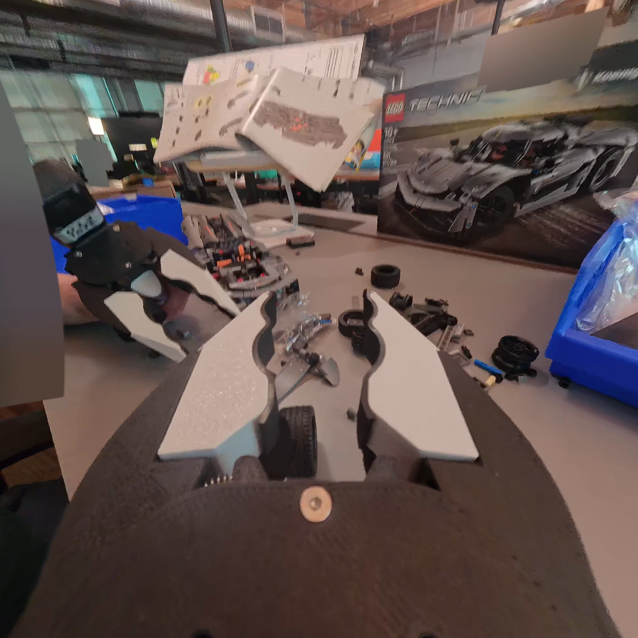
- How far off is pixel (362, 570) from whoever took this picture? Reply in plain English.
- Somewhere near 1.6 in.
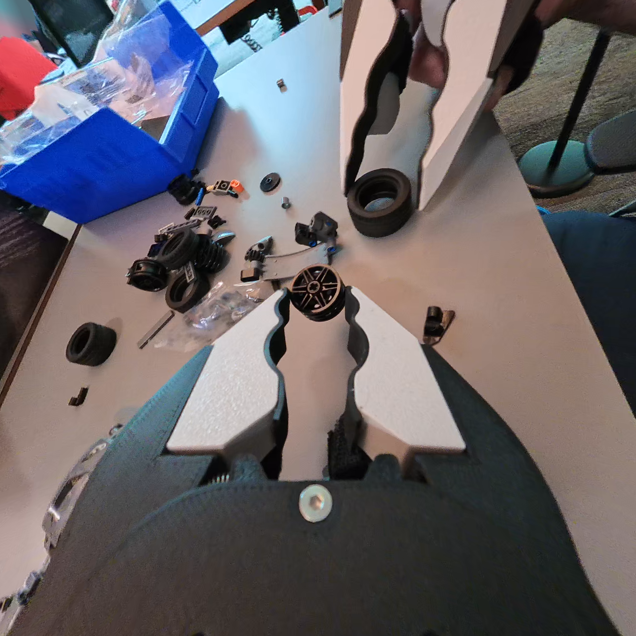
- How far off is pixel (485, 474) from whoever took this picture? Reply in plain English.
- Somewhere near 2.2 in.
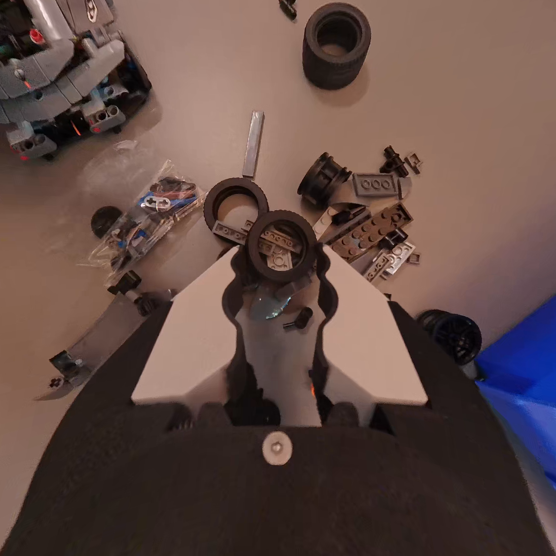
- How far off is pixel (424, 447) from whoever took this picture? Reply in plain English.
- Somewhere near 2.1 in.
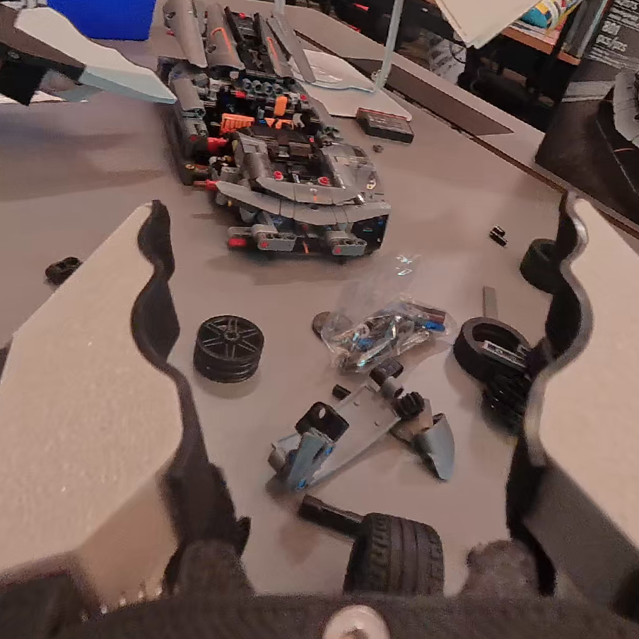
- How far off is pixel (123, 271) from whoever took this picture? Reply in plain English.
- Somewhere near 4.1 in.
